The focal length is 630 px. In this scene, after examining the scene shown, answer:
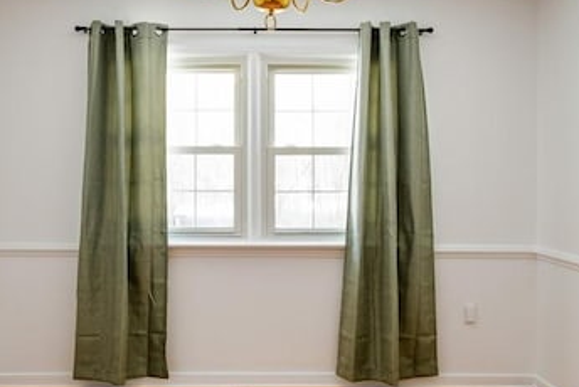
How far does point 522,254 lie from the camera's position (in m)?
3.95

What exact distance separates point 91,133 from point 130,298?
995 millimetres

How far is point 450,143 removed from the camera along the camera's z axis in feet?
12.8

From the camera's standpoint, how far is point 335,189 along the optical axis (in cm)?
398

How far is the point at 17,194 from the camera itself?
12.3 feet

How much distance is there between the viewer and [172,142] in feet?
12.7

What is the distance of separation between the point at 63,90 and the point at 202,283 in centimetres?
145

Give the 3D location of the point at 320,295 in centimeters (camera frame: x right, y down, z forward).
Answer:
(19, 62, 388)

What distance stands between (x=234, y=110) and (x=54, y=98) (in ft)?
3.61

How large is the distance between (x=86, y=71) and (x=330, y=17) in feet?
4.99

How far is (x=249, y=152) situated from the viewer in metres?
3.88

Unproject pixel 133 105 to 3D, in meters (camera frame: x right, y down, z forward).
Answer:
(-0.92, -0.52, 3.66)

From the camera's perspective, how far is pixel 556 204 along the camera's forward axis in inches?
147

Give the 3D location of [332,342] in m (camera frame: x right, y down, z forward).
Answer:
(0.26, 0.91, 3.88)

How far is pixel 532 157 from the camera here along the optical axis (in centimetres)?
395

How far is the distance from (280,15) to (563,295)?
231 cm

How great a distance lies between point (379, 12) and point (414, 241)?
1408mm

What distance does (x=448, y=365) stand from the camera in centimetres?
393
